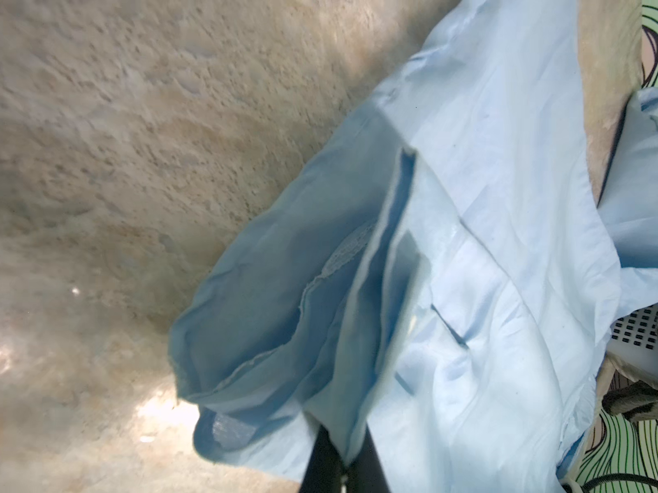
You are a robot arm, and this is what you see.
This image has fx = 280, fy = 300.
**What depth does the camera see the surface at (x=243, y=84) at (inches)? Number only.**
4.0

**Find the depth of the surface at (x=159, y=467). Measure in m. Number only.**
0.106

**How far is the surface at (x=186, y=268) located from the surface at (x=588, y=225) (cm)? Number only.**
36.9

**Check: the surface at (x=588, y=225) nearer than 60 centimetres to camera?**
Yes

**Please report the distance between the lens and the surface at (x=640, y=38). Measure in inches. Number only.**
13.1

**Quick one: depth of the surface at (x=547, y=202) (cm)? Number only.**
20.9

